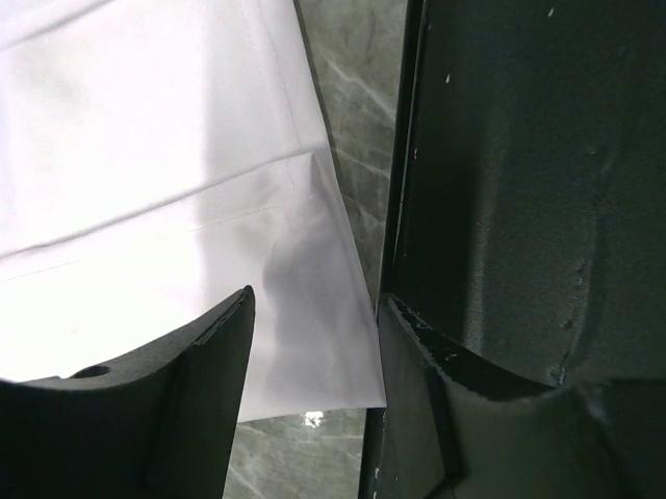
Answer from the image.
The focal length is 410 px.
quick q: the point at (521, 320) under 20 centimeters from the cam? Yep
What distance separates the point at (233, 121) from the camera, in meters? About 0.161 meters.
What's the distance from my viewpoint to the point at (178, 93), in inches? That's 6.5 inches.
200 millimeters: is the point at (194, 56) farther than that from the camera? Nope
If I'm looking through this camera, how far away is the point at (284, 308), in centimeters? Estimated at 16.9 centimeters.
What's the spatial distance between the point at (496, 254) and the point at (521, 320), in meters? 0.026 meters or so.
